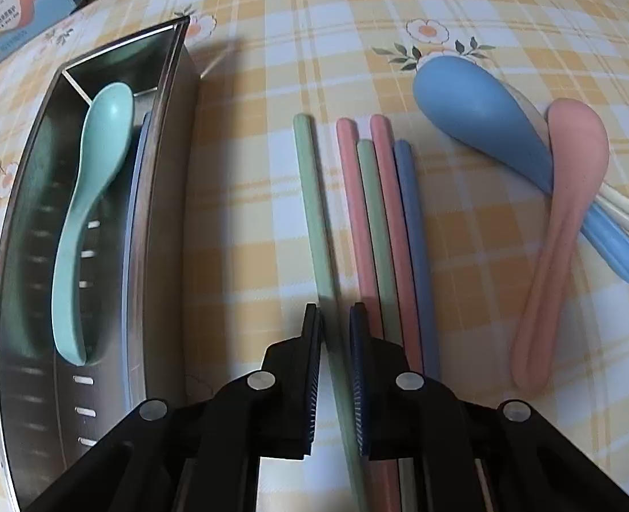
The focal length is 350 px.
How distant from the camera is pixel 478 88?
12.9 cm

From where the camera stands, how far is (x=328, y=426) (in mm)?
122

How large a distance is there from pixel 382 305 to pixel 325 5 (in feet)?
0.627

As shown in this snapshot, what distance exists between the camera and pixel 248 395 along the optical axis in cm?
7.7

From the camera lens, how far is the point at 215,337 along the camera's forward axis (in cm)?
13.6

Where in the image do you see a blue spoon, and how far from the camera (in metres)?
[467,106], 0.132 metres

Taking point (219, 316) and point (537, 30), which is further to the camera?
point (537, 30)

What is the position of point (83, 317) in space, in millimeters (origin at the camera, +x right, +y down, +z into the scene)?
(-114, 33, 145)

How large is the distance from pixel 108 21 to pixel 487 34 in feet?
1.020

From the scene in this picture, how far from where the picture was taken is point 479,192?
0.140 m

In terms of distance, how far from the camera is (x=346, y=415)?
122mm

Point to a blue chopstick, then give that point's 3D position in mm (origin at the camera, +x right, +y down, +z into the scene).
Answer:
[412,209], at (40, -19, 139)

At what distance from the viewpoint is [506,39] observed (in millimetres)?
166

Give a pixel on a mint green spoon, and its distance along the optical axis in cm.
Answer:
[98, 163], 15.3 cm

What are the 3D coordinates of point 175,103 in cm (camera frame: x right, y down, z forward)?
(-6.4, -6.7, 13.9)

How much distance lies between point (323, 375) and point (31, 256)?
15.0 cm

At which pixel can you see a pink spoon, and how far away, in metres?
[564, 186], 0.122 metres

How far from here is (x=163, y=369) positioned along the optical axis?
11.2 cm

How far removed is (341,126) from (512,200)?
0.283ft

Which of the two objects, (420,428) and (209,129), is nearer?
(420,428)

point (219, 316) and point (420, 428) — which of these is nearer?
point (420, 428)

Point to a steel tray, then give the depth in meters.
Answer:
(164, 140), 0.127 meters

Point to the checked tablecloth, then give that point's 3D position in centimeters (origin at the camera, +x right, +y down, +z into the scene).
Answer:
[278, 31], at (-2.4, -13.6, 18.3)
